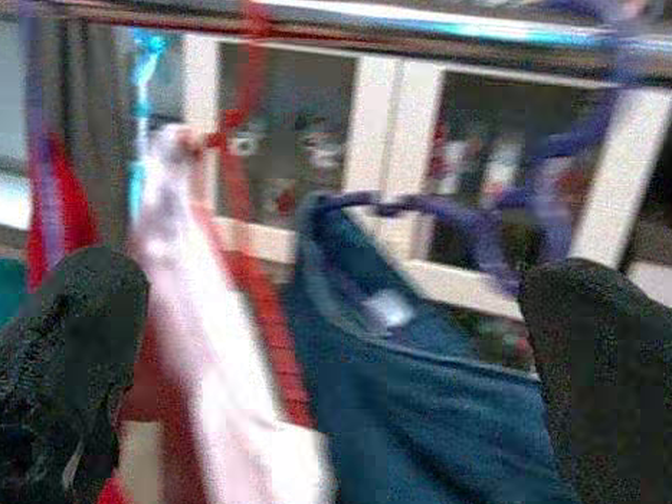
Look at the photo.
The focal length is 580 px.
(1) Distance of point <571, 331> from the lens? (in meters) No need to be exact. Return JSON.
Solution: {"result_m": 0.09}
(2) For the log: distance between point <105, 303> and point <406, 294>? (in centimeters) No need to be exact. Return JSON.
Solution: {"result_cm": 25}
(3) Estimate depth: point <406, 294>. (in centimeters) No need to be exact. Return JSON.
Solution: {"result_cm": 33}
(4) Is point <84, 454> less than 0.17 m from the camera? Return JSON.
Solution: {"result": true}
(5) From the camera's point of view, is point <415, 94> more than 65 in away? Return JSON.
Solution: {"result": false}
